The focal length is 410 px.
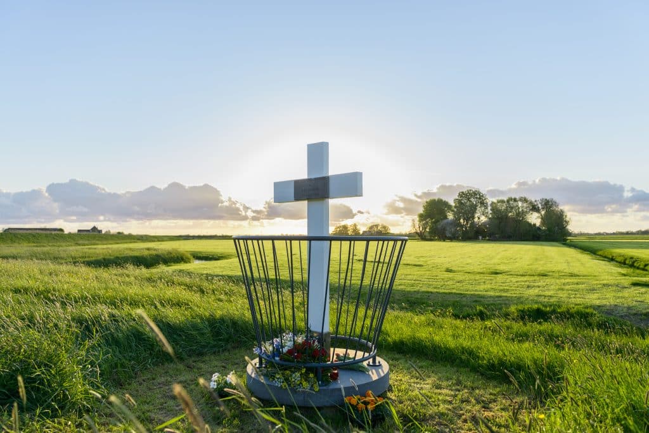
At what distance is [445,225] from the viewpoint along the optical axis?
45031 millimetres

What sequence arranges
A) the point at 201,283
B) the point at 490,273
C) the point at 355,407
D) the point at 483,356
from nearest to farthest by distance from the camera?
1. the point at 355,407
2. the point at 483,356
3. the point at 201,283
4. the point at 490,273

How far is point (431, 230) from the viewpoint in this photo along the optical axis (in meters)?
45.9

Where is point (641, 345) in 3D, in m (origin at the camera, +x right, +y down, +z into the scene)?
(3.94, 1.60, 5.08)

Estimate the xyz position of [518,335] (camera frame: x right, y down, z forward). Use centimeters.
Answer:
(282, 173, 597)

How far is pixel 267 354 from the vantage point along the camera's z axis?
368 cm

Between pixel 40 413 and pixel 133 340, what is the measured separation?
1.55 m

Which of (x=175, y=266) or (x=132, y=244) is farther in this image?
(x=132, y=244)

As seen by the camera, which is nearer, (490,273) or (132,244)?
(490,273)

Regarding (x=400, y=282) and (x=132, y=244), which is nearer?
(x=400, y=282)

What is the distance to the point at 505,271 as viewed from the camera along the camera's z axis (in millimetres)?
16781

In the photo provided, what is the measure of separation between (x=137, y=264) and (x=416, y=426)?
65.0 feet

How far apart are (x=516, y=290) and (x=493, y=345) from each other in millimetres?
8818

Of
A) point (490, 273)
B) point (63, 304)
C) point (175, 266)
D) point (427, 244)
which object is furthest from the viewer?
point (427, 244)

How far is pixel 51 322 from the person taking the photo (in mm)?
4535

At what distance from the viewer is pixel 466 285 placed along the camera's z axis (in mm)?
13258

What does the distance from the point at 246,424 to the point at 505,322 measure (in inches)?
193

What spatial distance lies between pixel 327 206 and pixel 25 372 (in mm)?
2982

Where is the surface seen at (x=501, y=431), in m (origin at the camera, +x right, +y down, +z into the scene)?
(1.30, 1.58, 3.00)

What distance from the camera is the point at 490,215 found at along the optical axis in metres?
46.3

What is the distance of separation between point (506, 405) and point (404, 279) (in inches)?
427

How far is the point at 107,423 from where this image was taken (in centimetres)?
337

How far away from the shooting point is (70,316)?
192 inches
